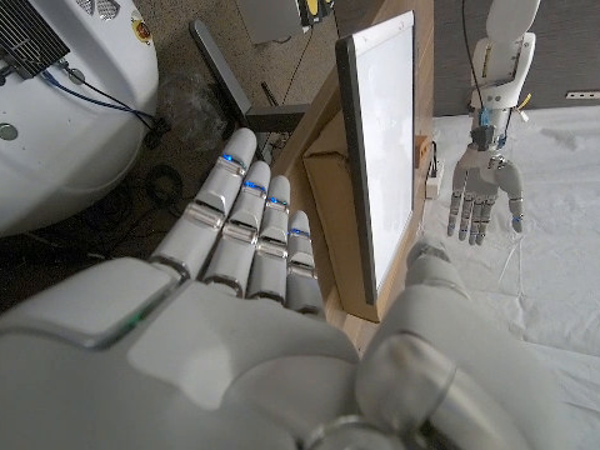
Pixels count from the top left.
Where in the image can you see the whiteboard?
(x=385, y=150)
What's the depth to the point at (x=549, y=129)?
Relative to the camera, the point at (x=549, y=129) sits at a depth of 39.5 in.
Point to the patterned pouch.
I can't spot any patterned pouch.
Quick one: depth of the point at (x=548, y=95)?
The point at (x=548, y=95) appears at a camera distance of 69.2 in.
